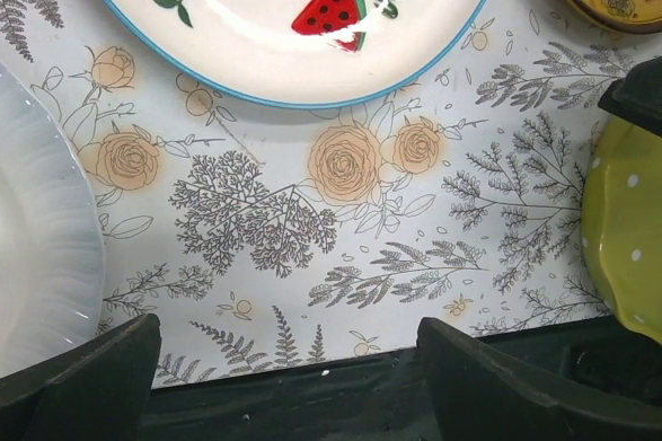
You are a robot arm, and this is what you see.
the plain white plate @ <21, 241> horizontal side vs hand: left
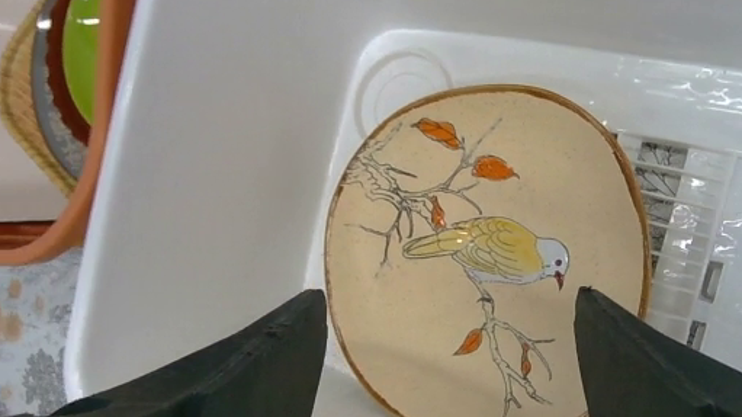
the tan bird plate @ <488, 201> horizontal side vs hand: right
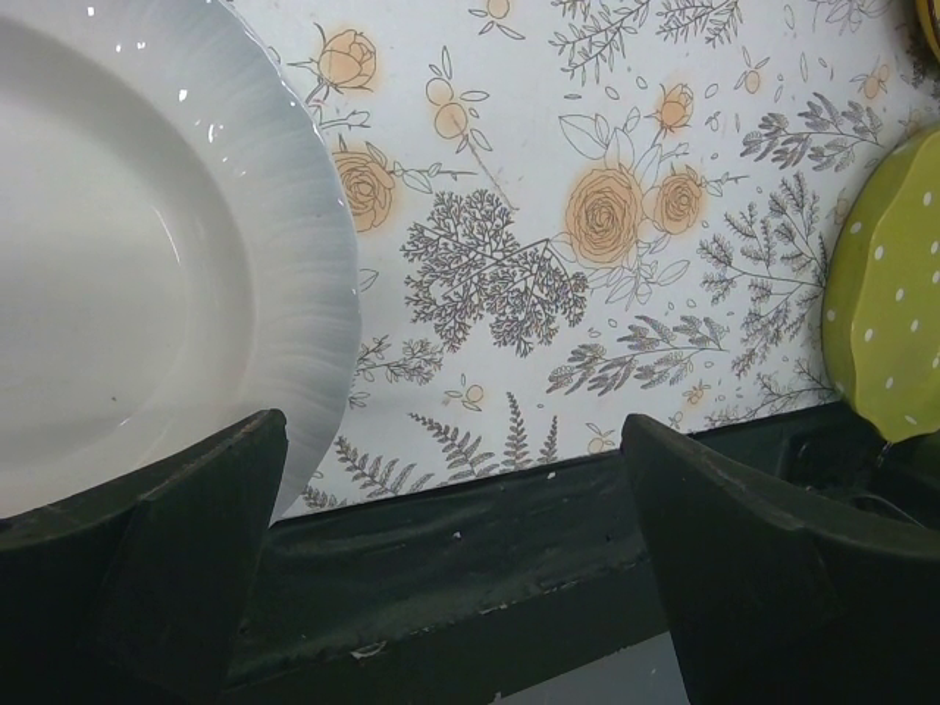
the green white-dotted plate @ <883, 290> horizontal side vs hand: right
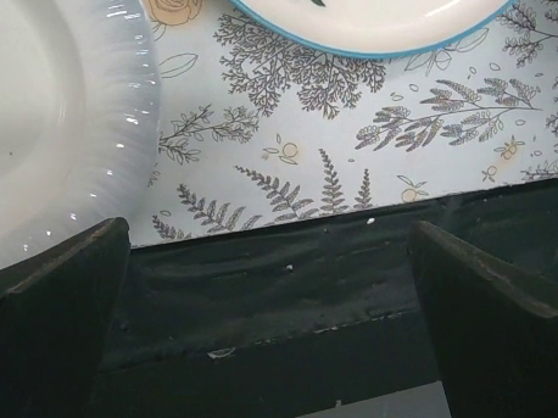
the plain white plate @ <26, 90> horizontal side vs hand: left
